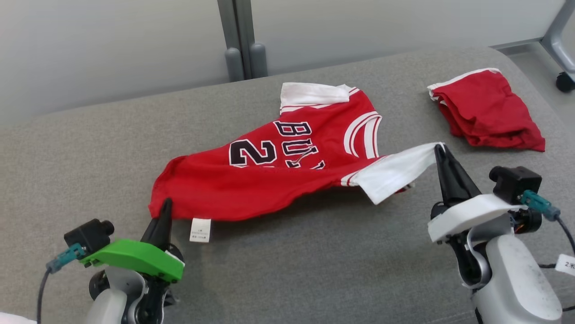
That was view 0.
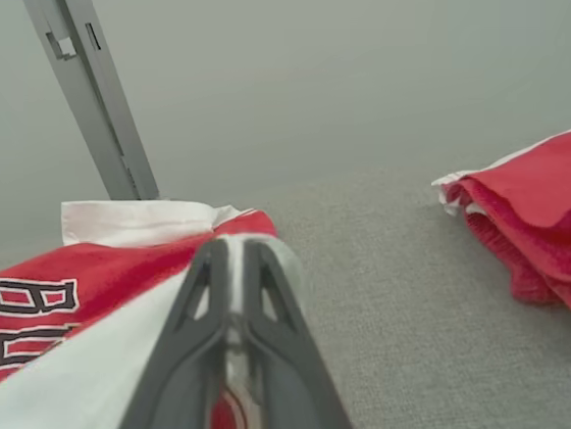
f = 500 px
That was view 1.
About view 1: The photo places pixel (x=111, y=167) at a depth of 72.3 centimeters.
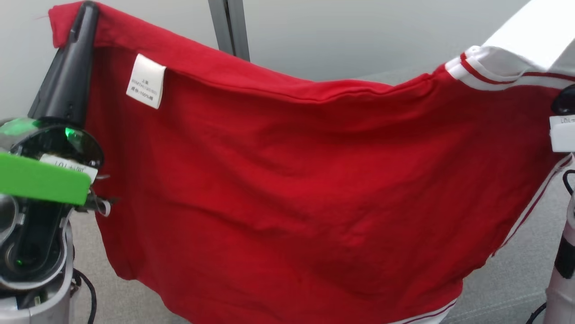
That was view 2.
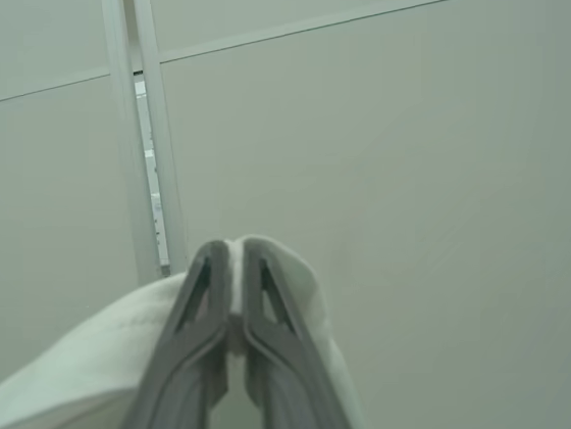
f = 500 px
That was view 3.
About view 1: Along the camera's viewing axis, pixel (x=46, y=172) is 70.7 centimeters out.
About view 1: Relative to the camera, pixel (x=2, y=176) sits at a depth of 69.9 centimeters.
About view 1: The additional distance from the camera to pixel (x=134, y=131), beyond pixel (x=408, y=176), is 28.1 centimeters.
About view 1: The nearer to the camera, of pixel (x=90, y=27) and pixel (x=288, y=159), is pixel (x=90, y=27).
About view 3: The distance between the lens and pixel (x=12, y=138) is 68.4 centimeters.
